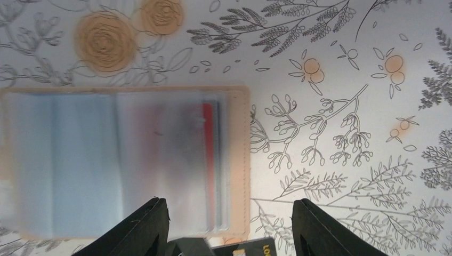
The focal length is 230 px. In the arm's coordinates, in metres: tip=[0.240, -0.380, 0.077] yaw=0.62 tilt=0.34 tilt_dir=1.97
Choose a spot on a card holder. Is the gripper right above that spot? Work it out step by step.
Card holder: pixel (128, 160)
Where the gripper would land: (224, 167)
Gap right in the picture ≈ -0.066 m
Gap up in the picture ≈ 0.006 m
Picture right, in the arm's axes = (cos(yaw), sin(yaw)) = (cos(0.62), sin(0.62)) = (0.814, 0.581)
Picture up, in the arm's axes = (-sin(yaw), cos(yaw)) = (-0.581, 0.814)
Move = gap right × picture right + gap up × picture up = -0.066 × (0.814, 0.581) + 0.006 × (-0.581, 0.814) = (-0.057, -0.033) m
Goal = tip + move = (0.240, -0.380) + (-0.057, -0.033) = (0.183, -0.413) m
Distance to move = √((-0.057)² + (-0.033)²) = 0.066 m
Lined up (within 0.02 m)? 0.066 ≥ 0.02, so no
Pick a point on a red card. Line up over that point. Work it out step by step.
Red card: pixel (208, 154)
Where the gripper would land: (224, 167)
Gap right in the picture ≈ -0.011 m
Gap up in the picture ≈ 0.009 m
Picture right, in the arm's axes = (cos(yaw), sin(yaw)) = (cos(0.62), sin(0.62)) = (0.814, 0.581)
Picture up, in the arm's axes = (-sin(yaw), cos(yaw)) = (-0.581, 0.814)
Move = gap right × picture right + gap up × picture up = -0.011 × (0.814, 0.581) + 0.009 × (-0.581, 0.814) = (-0.014, 0.001) m
Goal = tip + move = (0.240, -0.380) + (-0.014, 0.001) = (0.226, -0.379) m
Distance to move = √((-0.014)² + 0.001²) = 0.014 m
Already lined up (within 0.02 m)? 0.014 < 0.02, so yes
